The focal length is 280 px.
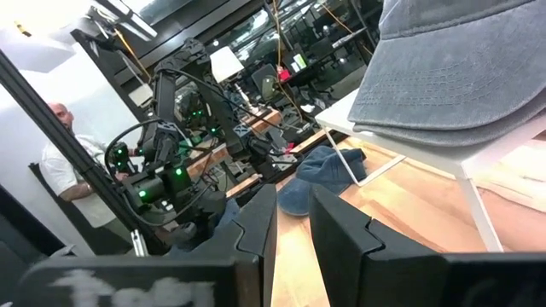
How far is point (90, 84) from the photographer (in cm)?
237.7

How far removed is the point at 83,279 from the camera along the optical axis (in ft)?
0.106

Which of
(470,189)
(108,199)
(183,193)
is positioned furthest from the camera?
(108,199)

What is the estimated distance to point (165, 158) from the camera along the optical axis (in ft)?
1.815

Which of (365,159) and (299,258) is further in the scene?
(365,159)

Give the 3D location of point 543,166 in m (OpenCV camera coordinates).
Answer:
(0.328, 0.018, 0.330)

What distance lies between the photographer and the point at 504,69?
152 mm

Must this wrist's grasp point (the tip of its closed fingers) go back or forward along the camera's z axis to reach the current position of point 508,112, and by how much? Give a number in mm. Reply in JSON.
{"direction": "forward", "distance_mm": 37}

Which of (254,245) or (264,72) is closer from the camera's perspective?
(254,245)

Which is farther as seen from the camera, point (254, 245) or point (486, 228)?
point (486, 228)

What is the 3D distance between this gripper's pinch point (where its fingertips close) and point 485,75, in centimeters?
13.6

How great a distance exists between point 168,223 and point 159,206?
37mm

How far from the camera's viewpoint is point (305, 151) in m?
0.794

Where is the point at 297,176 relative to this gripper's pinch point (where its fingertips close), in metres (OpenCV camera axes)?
(0.044, 0.034, 0.481)

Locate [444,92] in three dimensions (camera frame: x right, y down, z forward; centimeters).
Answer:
(10.5, -3.6, 16.6)

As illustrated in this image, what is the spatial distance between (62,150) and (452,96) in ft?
2.502

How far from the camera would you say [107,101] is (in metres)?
2.405

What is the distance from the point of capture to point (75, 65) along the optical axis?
234.0cm

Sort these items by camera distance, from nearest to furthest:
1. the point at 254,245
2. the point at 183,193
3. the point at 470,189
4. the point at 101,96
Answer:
the point at 254,245, the point at 470,189, the point at 183,193, the point at 101,96

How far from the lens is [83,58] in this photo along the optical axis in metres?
2.335

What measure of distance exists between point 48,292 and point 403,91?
0.204 meters

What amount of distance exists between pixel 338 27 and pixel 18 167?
4537 mm

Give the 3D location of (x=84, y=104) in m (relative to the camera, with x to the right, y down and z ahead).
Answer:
(-1.628, -0.415, 2.393)

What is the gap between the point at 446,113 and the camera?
15.9 centimetres

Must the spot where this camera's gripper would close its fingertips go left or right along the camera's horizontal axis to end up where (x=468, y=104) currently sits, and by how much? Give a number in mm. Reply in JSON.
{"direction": "right", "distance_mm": 101}

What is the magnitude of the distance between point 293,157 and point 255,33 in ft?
12.961
